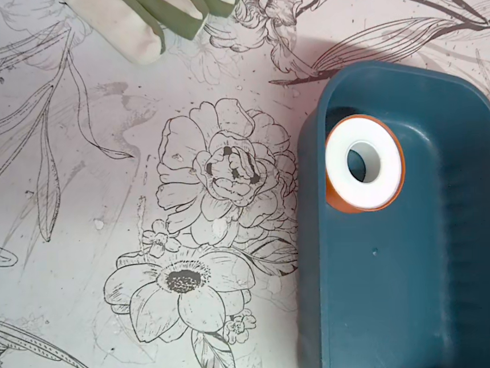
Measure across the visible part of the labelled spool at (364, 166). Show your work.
Real size ≈ 7.1 cm
Endpoints: (363, 115), (366, 211)
Size in the image = √((366 - 363)² + (211 - 115)²) = 96 px
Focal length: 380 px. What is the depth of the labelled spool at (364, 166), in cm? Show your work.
Distance from the camera = focal length × real size / size in the image = 380 × 7.1 / 96 = 28.1 cm
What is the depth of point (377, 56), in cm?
35.3
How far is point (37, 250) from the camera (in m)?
0.242
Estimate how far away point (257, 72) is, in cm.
31.1
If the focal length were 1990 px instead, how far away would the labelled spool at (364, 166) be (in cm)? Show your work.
Distance from the camera = focal length × real size / size in the image = 1990 × 7.1 / 96 = 147.2 cm
